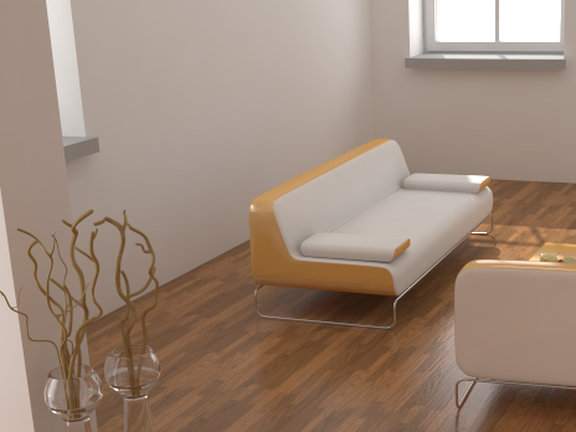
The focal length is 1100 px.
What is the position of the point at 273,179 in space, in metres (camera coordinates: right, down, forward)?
(-0.10, -0.26, 7.95)

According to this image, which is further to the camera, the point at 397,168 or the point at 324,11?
the point at 324,11

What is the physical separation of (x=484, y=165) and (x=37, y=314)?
5882mm

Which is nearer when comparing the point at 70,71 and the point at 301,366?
the point at 301,366

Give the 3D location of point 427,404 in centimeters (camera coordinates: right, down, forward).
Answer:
(61, 82, 474)

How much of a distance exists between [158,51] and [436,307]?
7.23 feet

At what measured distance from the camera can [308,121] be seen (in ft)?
27.6

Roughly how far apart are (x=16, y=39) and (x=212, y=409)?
186 centimetres

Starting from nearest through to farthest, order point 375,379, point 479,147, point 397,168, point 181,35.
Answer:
point 375,379 < point 181,35 < point 397,168 < point 479,147

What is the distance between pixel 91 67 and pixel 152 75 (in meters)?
0.57

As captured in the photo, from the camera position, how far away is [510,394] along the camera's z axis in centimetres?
478

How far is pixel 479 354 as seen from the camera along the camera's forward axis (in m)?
4.52

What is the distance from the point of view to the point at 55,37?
5.92 meters

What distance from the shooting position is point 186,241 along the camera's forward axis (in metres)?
6.95

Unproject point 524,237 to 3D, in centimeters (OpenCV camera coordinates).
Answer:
(159, 14, 733)

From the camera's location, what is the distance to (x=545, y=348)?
440 cm

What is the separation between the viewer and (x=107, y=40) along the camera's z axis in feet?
20.1

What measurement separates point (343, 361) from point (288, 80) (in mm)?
3270

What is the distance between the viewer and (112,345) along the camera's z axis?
5715 millimetres

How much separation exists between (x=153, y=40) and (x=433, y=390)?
2813mm

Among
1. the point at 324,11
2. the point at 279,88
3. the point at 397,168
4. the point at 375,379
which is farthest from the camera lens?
the point at 324,11

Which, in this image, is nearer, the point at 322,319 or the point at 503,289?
the point at 503,289

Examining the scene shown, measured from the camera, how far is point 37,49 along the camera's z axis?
389cm
